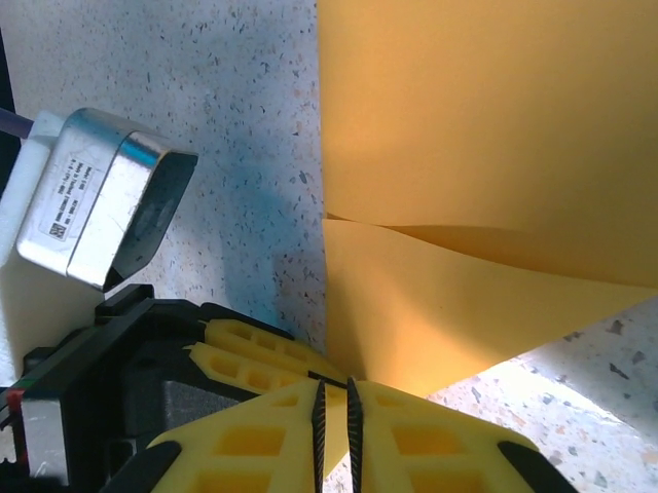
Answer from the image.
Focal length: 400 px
What distance separates the paper located at (494, 124) from the camera? Answer in millimetres. Format: JSON

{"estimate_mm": 98}

Is pixel (635, 476) less than 50 mm out from the lens? Format: JSON

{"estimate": false}

Out of pixel (303, 313) and pixel (350, 127), which one is the farther away? Format: JSON

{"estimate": "pixel (303, 313)"}

how far between the paper located at (494, 124) and pixel (322, 219)
Answer in millimetres. Format: JSON

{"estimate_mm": 67}

How far from the camera would you say pixel (210, 161) is? Answer in millimetres. Format: JSON

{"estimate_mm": 193}

Pixel (322, 219) is how far from the camera? Answer in millimetres. Format: JSON

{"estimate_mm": 146}

